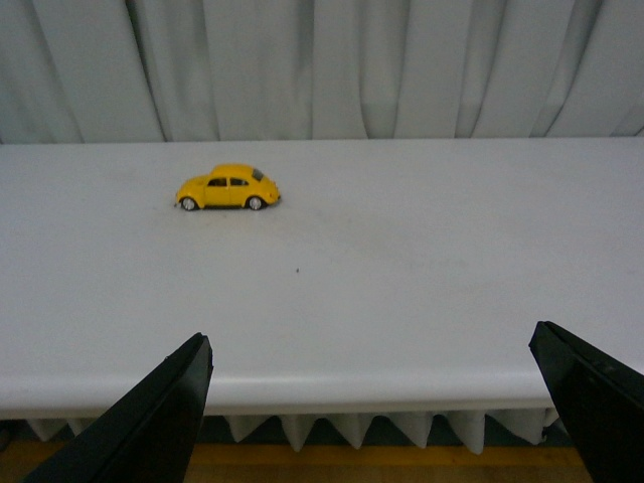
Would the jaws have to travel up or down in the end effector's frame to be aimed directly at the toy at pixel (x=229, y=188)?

Down

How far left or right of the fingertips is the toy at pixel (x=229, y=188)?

Left by 12.1cm

